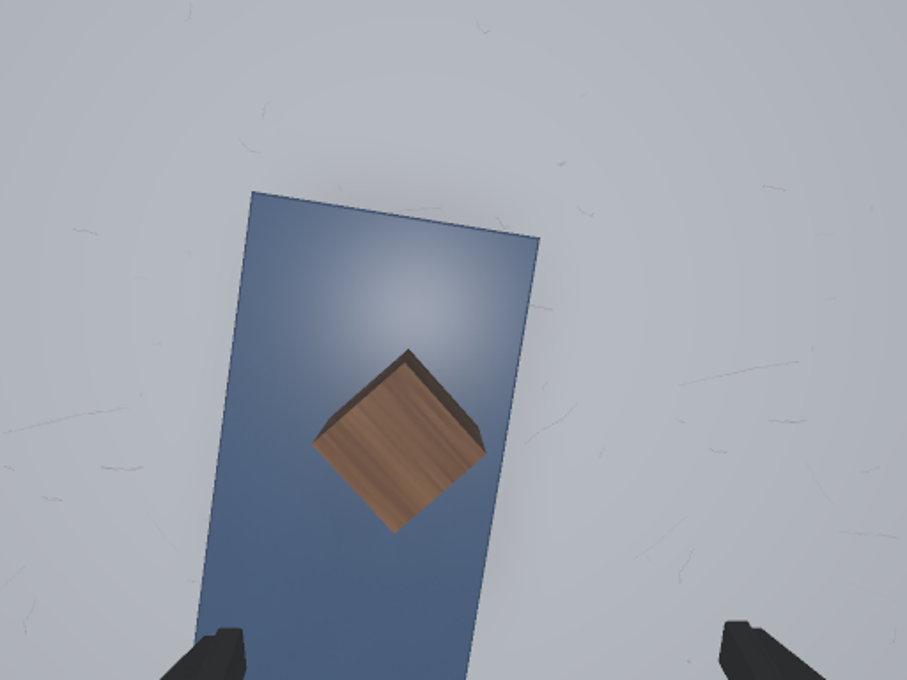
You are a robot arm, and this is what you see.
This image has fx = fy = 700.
(1) What would it take, sideways and vertically, for the arm to point at the block near 401,441 in centimeters? Round it. Write numbers in words.
Solution: two centimetres to the left, two centimetres up
(2) Say whether I should move up or down, in my camera's view, to point at the box near 296,376.
Solution: up
(3) how far ahead along the gripper direction is the box near 296,376
[centimeters] Round it. Write numbers in words.
Solution: nine centimetres
